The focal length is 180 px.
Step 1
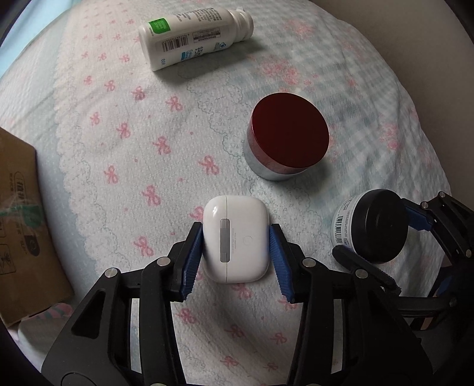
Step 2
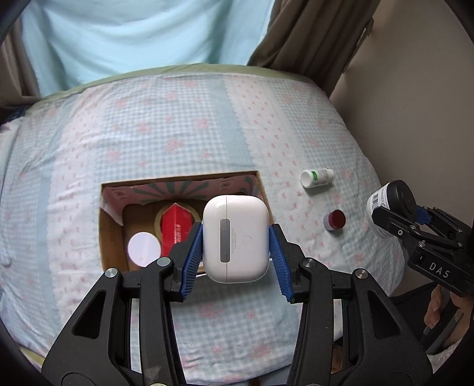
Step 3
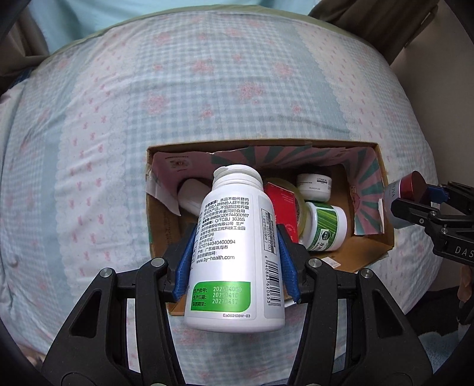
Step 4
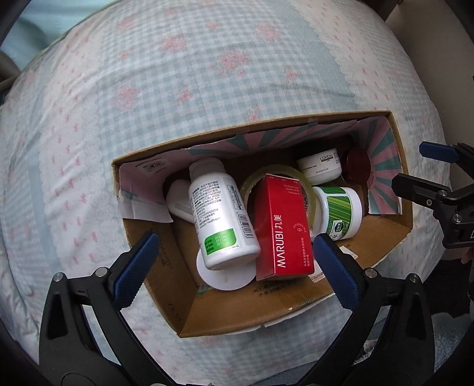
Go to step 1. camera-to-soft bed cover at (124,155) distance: 0.123 metres.
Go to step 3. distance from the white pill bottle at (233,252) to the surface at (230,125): 0.238 metres.
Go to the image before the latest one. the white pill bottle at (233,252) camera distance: 0.083 metres.
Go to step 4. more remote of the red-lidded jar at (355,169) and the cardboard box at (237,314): The red-lidded jar.
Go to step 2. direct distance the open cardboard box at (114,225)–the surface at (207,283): 0.223 metres.
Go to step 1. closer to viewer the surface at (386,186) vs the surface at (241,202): The surface at (241,202).
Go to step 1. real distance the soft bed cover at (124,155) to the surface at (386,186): 0.244 metres.
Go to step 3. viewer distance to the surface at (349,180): 0.289 metres.
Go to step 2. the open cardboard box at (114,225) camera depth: 0.296 metres.
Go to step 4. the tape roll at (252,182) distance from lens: 0.193 metres.
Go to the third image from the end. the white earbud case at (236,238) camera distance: 0.105 metres.
